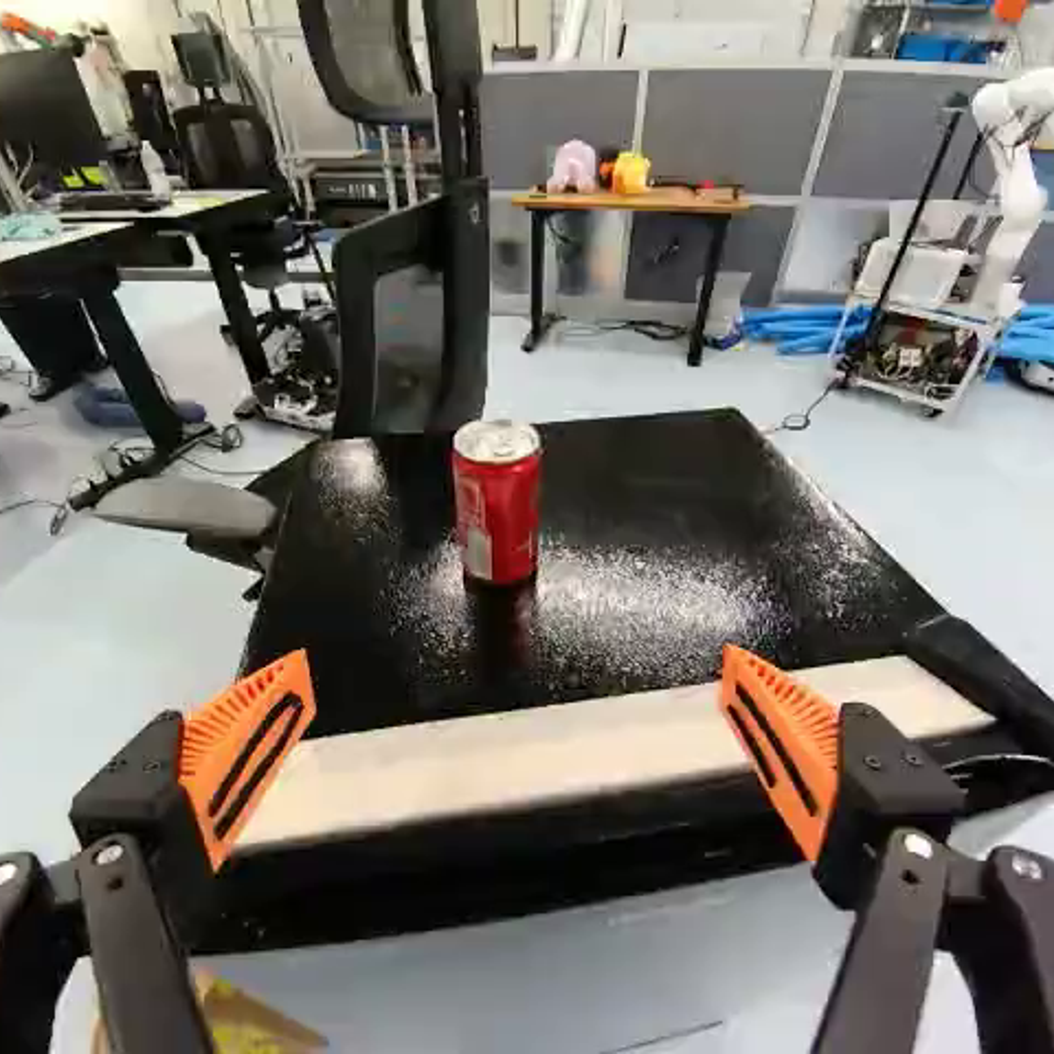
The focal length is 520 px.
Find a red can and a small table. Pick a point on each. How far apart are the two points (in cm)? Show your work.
Red can: pixel (497, 517), depth ~ 33.4 cm
Small table: pixel (637, 203), depth ~ 225.6 cm
Offset in the image plane ~ 158.7 cm
Depth offset = 225.6 - 33.4 = 192.2 cm
Total distance = sqrt(offset in the image plane**2 + depth offset**2) = sqrt(158.7**2 + 192.2**2) = 249.3 cm
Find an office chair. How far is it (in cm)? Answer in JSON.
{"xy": [411, 317], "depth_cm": 64.4}
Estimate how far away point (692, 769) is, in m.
0.273
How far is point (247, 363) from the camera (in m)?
2.197
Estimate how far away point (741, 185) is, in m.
2.523
